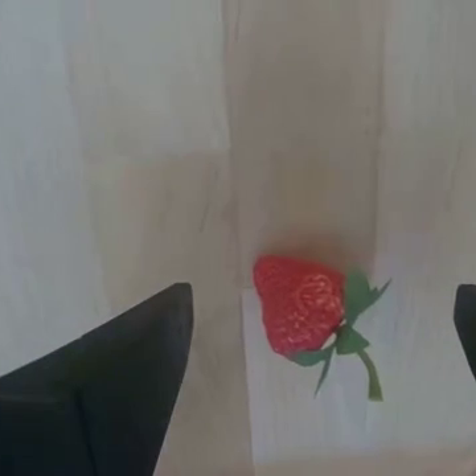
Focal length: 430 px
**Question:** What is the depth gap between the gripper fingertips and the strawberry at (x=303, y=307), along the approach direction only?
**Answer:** 0.009 m

